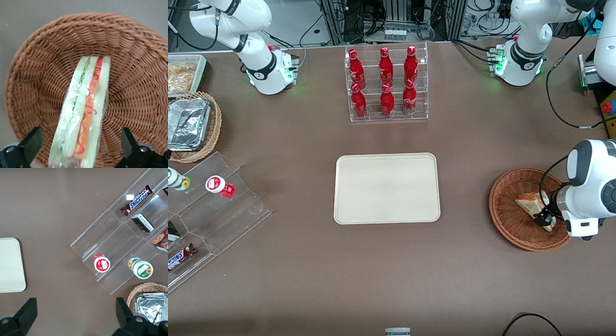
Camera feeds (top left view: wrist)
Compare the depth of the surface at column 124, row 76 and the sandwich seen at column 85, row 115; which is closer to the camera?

The sandwich seen at column 85, row 115 is nearer the lens.

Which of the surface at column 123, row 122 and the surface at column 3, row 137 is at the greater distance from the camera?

I think the surface at column 3, row 137.

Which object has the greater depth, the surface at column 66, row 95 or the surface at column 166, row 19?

The surface at column 166, row 19 is deeper.

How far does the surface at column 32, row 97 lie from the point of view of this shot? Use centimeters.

About 26.0 cm from the camera.

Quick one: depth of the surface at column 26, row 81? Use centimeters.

24.2 cm or so.

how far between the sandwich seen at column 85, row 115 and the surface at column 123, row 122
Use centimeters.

About 12.0 cm, straight-line.

